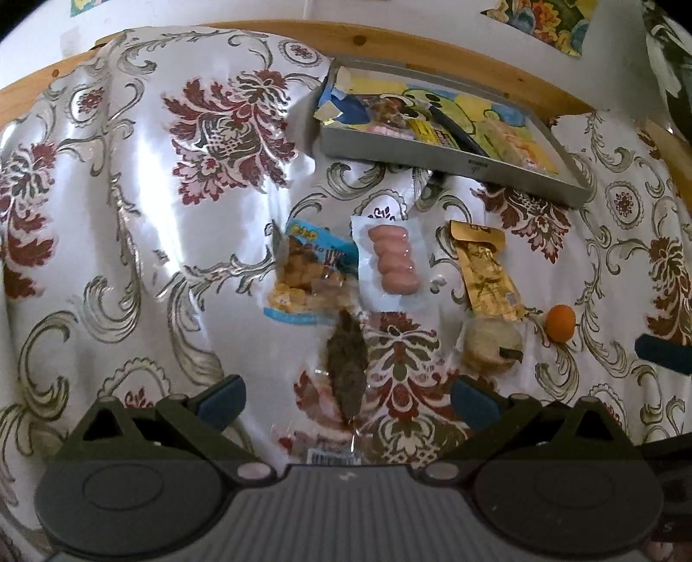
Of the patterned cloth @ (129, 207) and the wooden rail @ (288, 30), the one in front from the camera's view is the patterned cloth.
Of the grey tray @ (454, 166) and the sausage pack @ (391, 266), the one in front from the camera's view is the sausage pack.
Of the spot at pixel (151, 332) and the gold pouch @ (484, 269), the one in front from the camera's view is the spot at pixel (151, 332).
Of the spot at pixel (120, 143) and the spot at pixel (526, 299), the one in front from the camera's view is the spot at pixel (120, 143).
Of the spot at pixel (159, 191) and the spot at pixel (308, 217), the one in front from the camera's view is the spot at pixel (159, 191).
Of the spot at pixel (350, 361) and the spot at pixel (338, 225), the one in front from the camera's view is the spot at pixel (350, 361).
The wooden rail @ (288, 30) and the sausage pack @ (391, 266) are 42.4 centimetres apart.
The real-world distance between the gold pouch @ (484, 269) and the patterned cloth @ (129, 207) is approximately 29.9 centimetres.
